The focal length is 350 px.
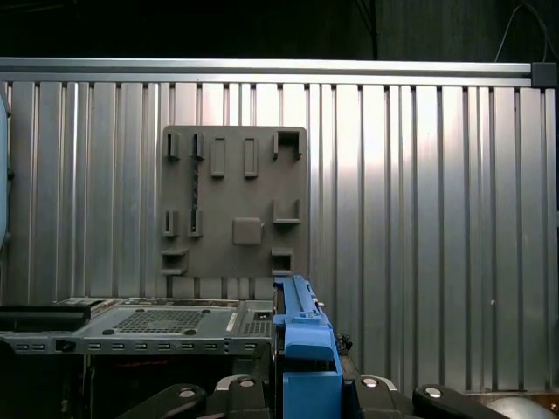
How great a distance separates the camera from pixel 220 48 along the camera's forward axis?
1351 mm

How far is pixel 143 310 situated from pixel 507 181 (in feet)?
1.785

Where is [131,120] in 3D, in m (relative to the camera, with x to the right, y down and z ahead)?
(-0.218, -0.136, 0.504)

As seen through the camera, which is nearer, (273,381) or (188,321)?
(273,381)

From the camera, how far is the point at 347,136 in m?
0.511

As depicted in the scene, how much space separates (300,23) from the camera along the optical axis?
1357 mm

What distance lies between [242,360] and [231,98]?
359 mm

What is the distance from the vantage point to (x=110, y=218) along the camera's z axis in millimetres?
500

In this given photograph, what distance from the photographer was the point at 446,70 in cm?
51.4

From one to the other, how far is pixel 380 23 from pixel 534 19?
62.3cm

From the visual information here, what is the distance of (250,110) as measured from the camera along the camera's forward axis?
50.9 cm

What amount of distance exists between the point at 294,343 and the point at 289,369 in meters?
0.011

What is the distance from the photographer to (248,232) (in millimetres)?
359

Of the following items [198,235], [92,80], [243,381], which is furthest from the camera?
[92,80]

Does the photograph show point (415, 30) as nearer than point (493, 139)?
No

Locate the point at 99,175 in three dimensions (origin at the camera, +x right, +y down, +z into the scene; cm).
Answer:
(-26.4, -5.6, 50.1)

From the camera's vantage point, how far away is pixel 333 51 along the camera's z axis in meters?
1.352
